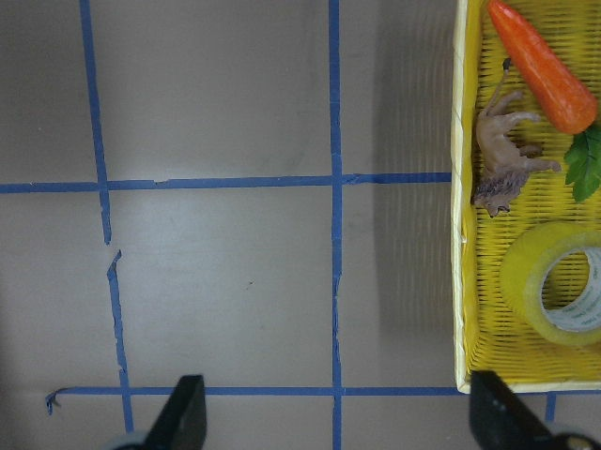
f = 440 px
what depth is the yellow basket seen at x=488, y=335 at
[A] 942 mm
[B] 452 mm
[B] 452 mm
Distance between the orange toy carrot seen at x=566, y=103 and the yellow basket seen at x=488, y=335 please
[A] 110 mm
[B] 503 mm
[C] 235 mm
[C] 235 mm
